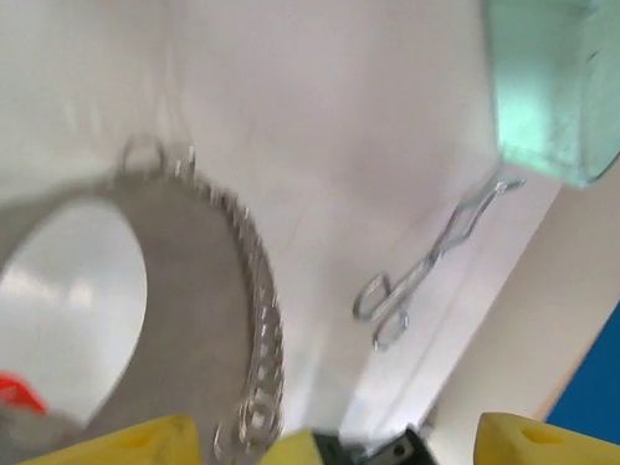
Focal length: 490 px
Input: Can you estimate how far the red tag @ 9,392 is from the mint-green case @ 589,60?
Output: 0.423 m
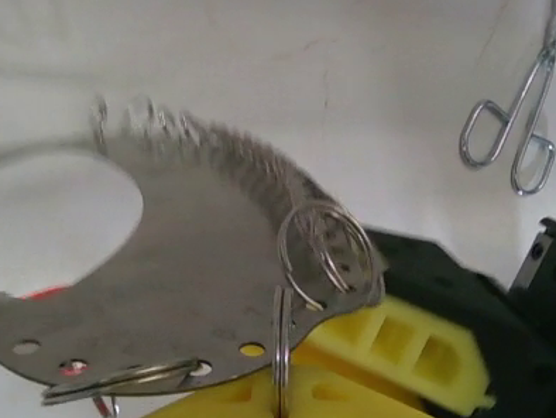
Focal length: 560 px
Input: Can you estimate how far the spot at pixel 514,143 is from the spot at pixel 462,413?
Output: 0.327 m
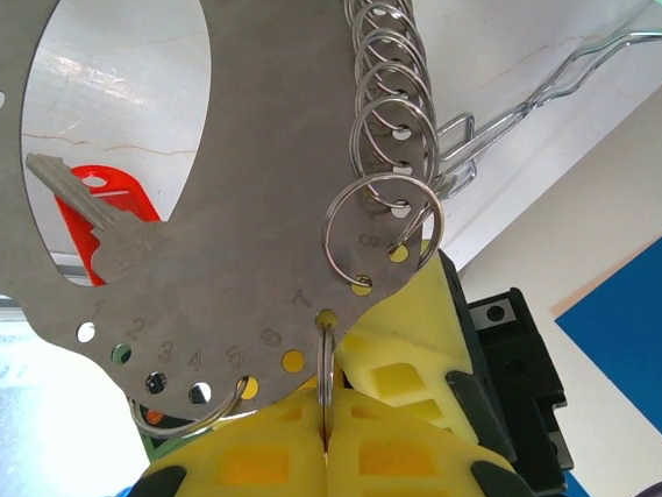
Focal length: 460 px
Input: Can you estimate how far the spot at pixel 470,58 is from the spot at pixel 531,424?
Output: 0.255 m
